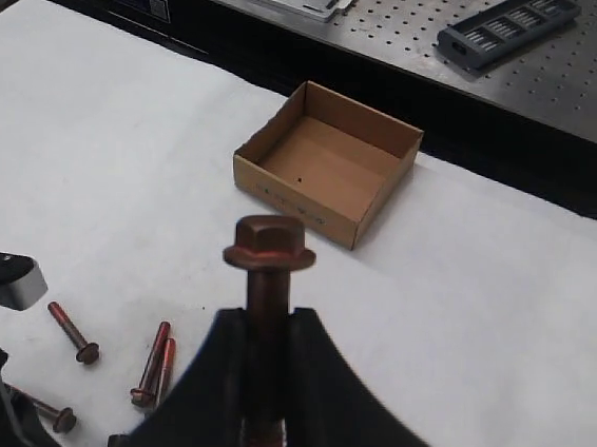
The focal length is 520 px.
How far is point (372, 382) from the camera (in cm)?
44.6
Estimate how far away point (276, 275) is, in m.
0.105
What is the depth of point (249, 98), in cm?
66.0
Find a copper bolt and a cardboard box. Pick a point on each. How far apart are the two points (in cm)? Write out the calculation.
Copper bolt: at (140, 395), depth ≈ 42.8 cm
Cardboard box: at (330, 156), depth ≈ 59.6 cm
Difference in the image plane ≈ 27.2 cm
Depth difference = 59.6 − 42.8 = 16.8 cm
Straight-line distance = √(difference in the image plane² + depth difference²) = √(27.2² + 16.8²) = 32.0 cm
